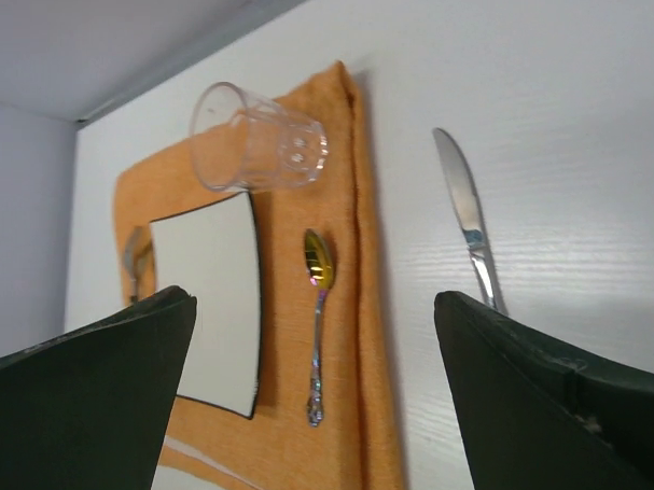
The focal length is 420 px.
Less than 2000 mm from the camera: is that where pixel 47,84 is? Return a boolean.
true
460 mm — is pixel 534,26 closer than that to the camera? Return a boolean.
true
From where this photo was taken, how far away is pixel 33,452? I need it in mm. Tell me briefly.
It's 66 mm away.
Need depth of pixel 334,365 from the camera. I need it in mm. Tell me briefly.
Depth: 339 mm.
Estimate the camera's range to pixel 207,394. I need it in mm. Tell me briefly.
It's roughly 446 mm from the lens.
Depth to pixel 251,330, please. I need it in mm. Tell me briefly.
403 mm, roughly.
